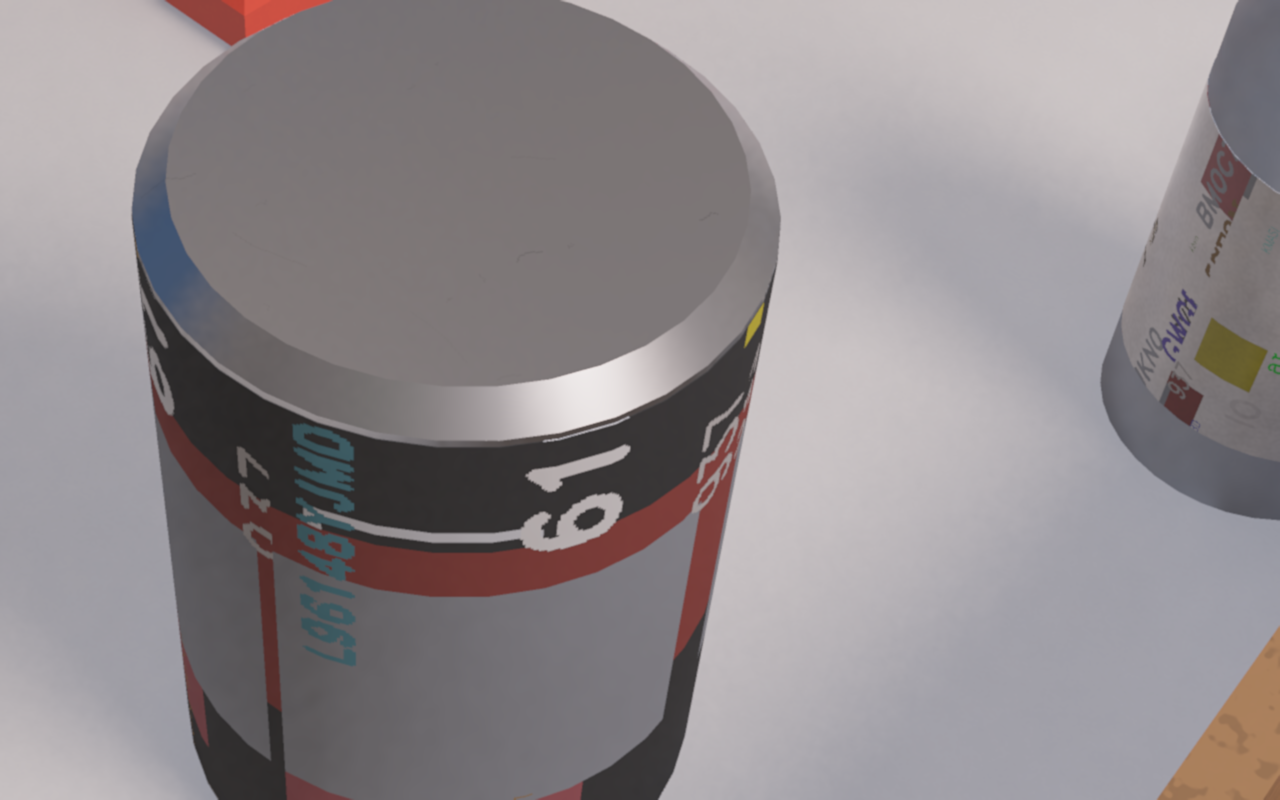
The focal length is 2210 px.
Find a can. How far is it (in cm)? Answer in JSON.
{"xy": [448, 396], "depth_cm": 22.9}
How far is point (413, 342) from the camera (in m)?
0.232
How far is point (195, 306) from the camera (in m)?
0.235
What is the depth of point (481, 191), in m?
0.248
